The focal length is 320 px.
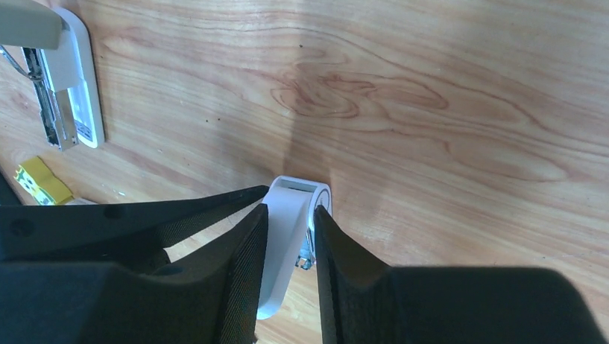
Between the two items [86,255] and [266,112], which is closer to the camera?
[86,255]

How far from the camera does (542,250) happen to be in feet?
0.465

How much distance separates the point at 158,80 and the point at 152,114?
2.9 cm

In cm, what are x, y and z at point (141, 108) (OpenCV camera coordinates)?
(-11.2, -4.4, 21.9)

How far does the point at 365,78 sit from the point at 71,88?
20.2 centimetres

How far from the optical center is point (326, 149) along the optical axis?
0.546 ft

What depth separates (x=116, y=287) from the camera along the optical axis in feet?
0.112

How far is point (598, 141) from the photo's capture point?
0.365ft

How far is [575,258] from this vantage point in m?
0.137

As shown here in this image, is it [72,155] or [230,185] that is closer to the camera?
[230,185]

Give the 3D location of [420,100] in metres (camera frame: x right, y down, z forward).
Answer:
(0.048, -0.029, 0.132)

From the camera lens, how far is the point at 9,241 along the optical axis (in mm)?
112

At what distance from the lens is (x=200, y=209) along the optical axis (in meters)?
0.166

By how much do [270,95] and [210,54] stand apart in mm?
39

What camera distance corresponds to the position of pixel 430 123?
0.443ft

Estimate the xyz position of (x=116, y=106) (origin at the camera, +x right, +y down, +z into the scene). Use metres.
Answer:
(-0.136, -0.047, 0.230)

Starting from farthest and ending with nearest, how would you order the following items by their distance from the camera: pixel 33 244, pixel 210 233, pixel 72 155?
1. pixel 72 155
2. pixel 210 233
3. pixel 33 244

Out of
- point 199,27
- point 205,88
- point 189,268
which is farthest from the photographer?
point 205,88

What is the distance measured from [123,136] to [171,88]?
8.3 cm

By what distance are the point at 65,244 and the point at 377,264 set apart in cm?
12.1

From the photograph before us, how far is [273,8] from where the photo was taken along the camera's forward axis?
139mm

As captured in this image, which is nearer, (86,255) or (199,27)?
(86,255)

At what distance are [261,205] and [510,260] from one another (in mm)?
121
